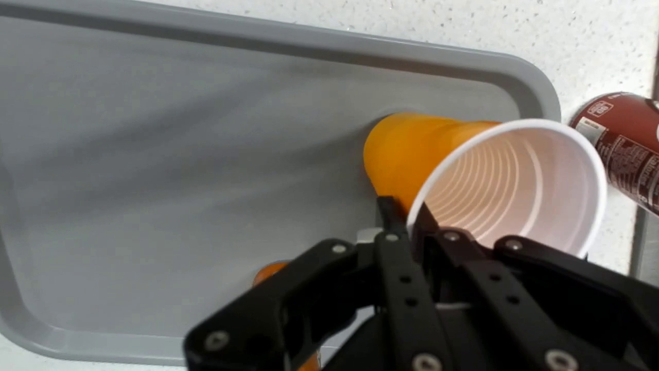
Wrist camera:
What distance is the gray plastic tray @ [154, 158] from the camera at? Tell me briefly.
Maybe 0.267 m.

